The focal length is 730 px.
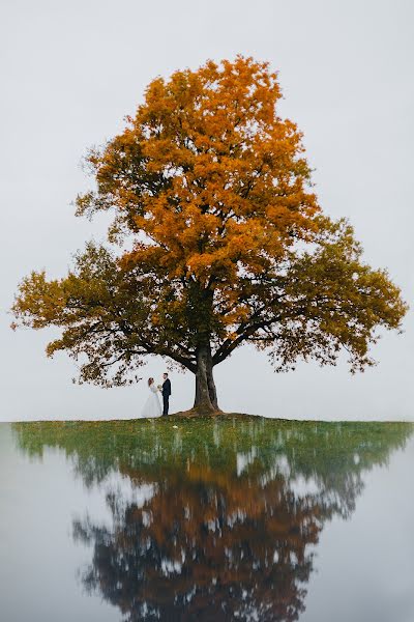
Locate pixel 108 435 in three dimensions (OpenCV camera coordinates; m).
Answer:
(-3.75, 4.73, 27.61)

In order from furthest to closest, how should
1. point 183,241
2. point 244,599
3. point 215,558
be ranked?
point 183,241 → point 215,558 → point 244,599

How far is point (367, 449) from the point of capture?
21.6 m

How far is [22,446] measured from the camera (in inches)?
972

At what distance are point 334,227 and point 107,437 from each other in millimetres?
18761

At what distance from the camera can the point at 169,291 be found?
3750 cm

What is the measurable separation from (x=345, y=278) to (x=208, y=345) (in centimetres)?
794

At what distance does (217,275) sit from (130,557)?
88.8 feet

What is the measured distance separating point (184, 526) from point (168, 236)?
25.2 m

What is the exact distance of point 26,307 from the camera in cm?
3678

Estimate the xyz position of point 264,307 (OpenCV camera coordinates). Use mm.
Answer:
(3047, -192, 38594)

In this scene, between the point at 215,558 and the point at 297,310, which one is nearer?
the point at 215,558

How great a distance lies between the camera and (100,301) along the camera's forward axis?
37.6 metres

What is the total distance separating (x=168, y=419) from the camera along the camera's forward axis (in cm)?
3478

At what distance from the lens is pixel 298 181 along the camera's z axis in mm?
37594

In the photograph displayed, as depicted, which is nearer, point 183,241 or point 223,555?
point 223,555

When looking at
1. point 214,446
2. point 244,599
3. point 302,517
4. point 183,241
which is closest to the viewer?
point 244,599

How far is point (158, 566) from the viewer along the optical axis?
8.95 metres

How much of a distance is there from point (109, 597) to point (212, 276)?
29.8 metres

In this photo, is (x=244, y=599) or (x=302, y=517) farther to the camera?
(x=302, y=517)

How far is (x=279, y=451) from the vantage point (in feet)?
67.5

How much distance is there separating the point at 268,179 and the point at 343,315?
813 centimetres

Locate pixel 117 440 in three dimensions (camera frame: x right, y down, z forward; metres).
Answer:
(-3.14, 4.52, 25.53)
